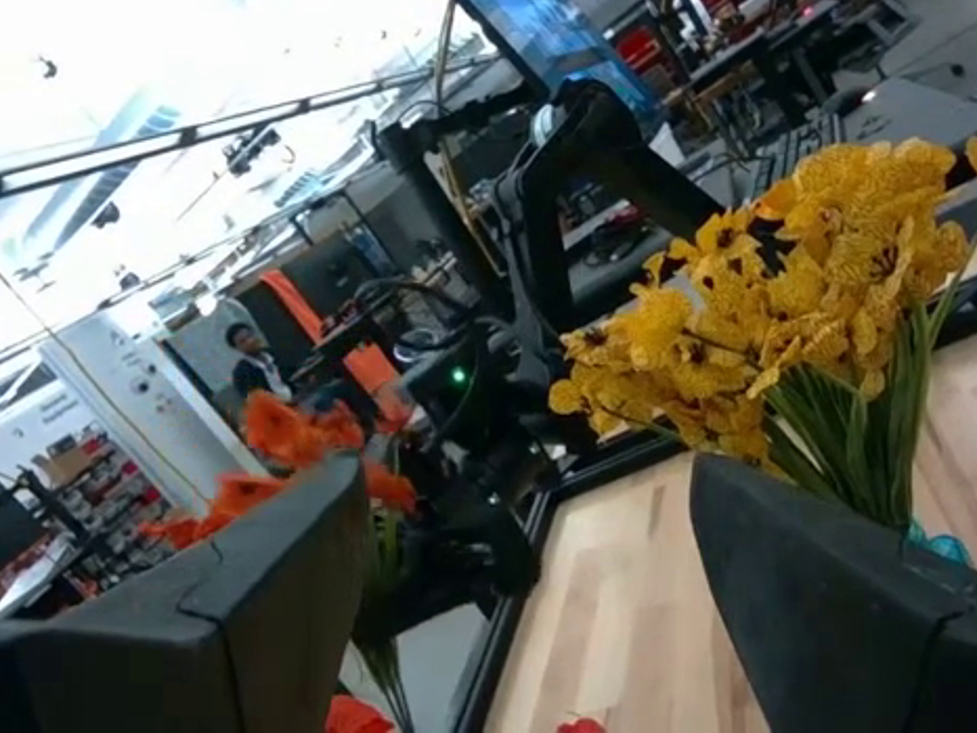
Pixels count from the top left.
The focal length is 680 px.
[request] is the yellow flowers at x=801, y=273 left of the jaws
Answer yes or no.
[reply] No
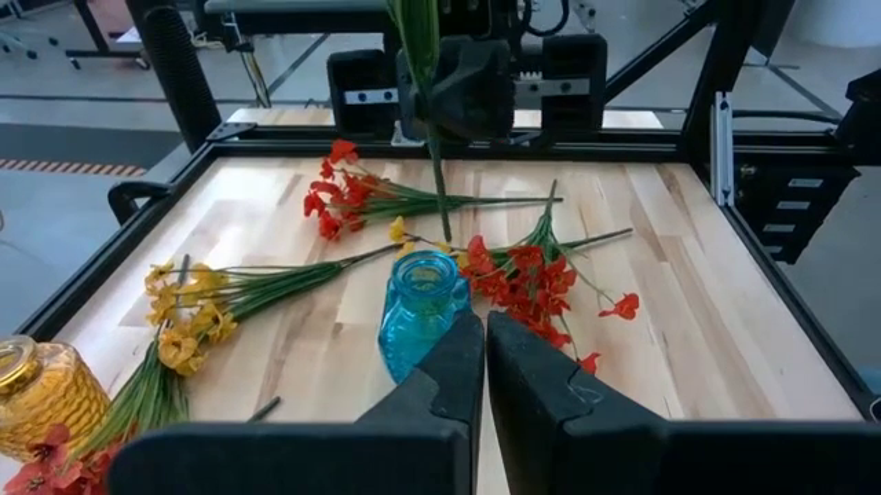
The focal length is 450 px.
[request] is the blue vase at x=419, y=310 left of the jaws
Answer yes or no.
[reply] Yes
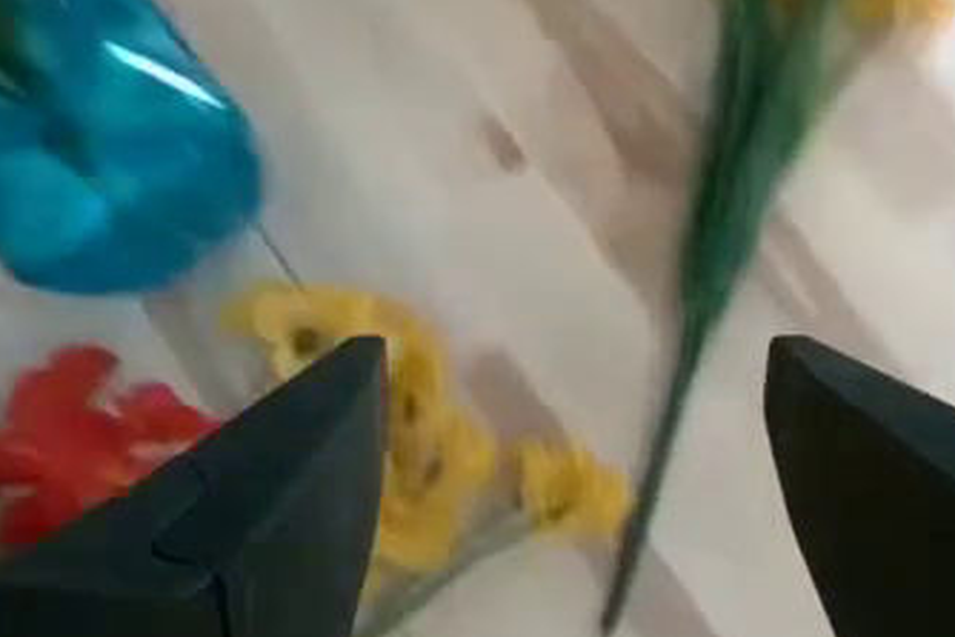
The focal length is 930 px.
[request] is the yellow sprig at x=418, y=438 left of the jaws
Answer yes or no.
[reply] Yes
